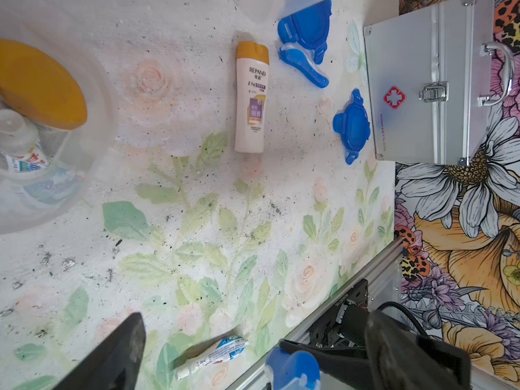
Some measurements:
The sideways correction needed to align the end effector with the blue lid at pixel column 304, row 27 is 0.065 m right.
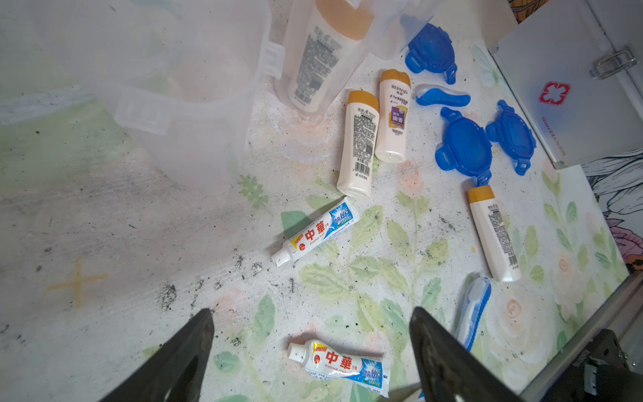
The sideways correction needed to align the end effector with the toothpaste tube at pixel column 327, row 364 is 0.011 m right.
